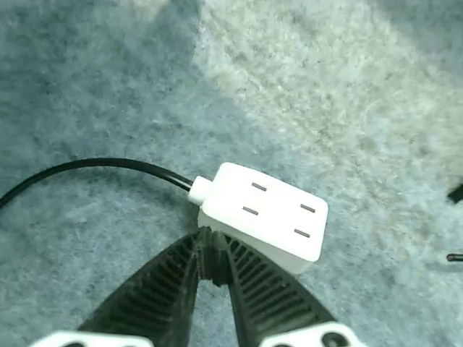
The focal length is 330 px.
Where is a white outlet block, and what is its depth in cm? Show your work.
Location: (265, 220)
Edge pixels: (195, 180), (321, 243)
Size in the image = sqrt((321 - 195)**2 + (243 - 180)**2) = 141 px
Actual size ~ 5.7 cm
Distance from the camera = focal length * actual size / size in the image = 330 * 5.7 / 141 = 13.3 cm
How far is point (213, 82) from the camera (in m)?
0.151
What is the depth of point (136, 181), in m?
0.150
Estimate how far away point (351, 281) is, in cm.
15.2
